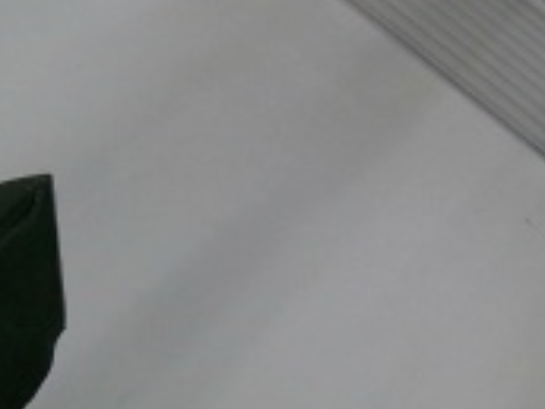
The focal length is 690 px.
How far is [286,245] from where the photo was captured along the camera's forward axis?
0.288 m

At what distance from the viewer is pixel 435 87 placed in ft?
1.153

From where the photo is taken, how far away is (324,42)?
346 millimetres

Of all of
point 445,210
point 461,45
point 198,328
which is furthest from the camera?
point 461,45

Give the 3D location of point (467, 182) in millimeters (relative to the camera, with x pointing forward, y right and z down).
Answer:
(328, 93, -11)

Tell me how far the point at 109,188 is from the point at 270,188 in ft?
0.224

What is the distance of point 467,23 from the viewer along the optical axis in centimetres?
37.6

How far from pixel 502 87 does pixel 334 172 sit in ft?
0.379

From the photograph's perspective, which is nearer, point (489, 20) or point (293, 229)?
point (293, 229)

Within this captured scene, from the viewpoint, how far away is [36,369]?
0.089 metres

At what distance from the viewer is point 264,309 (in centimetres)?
27.2

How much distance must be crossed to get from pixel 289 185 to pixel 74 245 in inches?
3.74

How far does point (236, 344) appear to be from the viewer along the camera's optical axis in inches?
10.35

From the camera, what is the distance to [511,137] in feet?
1.143

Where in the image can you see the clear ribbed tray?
(499, 1)

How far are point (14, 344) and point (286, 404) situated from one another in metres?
0.186

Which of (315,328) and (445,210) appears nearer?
(315,328)

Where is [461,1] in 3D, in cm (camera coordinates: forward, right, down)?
(38.3, 10.5, -11.3)
